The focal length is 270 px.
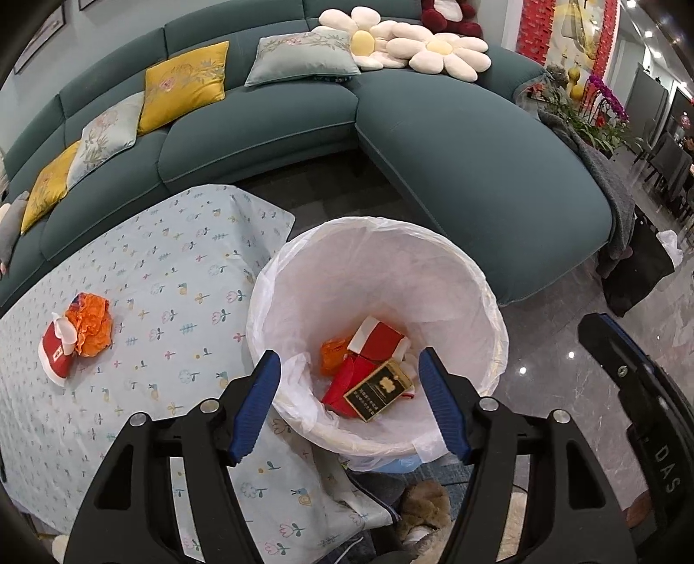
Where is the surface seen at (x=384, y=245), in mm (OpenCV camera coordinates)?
(44, -44, 323)

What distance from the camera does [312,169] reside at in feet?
3.64

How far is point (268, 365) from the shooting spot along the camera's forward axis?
0.338ft

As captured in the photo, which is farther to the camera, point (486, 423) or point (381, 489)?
point (381, 489)

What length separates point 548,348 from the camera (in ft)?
2.24

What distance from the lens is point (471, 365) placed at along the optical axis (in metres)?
0.25

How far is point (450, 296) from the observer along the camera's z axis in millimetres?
311

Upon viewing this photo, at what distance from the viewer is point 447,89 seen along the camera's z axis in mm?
731

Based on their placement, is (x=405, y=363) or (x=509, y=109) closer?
(x=405, y=363)

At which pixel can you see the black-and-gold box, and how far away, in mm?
(378, 389), 362 mm

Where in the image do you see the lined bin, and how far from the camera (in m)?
(492, 304), 0.247 m

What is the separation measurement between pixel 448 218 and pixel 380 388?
34.8cm

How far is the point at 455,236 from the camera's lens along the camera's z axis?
19.33 inches

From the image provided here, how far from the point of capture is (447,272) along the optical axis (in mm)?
302

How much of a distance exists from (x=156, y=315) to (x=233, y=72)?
1.14 m

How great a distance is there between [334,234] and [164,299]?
9.18 inches

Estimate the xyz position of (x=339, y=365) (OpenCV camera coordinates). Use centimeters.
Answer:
(-1.4, 13.5, 41.5)

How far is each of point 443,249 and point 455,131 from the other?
456 mm

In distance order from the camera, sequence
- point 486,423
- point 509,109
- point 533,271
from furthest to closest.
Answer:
1. point 509,109
2. point 533,271
3. point 486,423
